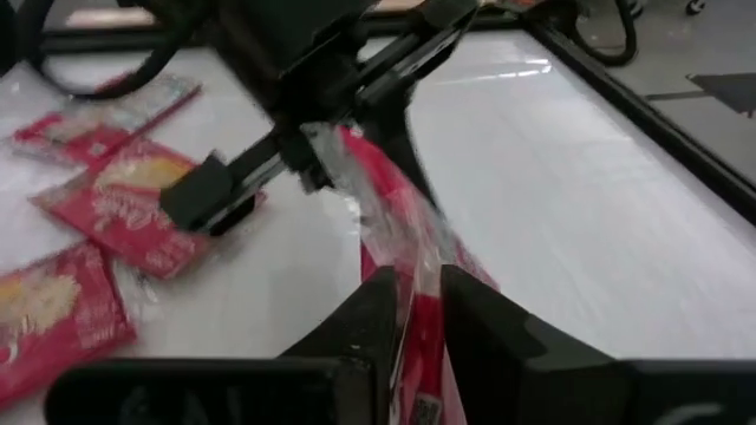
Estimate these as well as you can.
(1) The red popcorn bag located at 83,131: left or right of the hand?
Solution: left
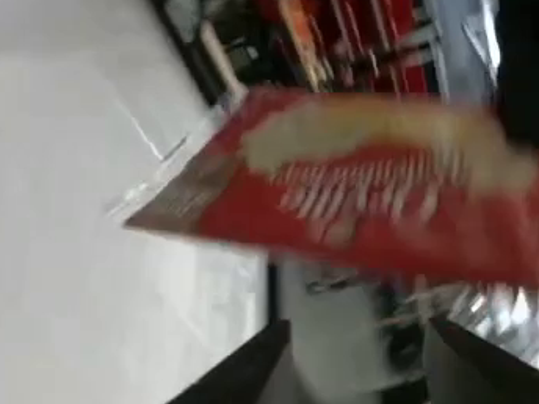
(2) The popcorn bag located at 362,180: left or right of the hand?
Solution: right
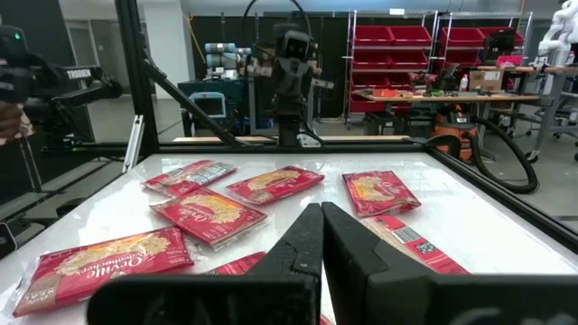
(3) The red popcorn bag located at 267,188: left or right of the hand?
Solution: left
